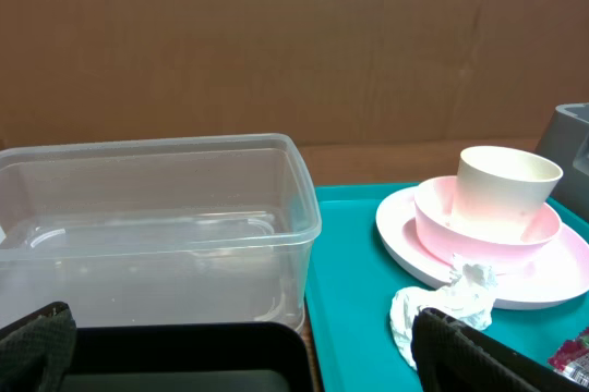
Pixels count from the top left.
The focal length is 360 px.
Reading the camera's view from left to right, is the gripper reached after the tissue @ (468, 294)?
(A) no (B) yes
A
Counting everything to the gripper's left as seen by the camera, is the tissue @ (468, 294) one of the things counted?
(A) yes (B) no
B
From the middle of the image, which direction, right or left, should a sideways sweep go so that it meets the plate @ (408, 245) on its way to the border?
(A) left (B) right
B
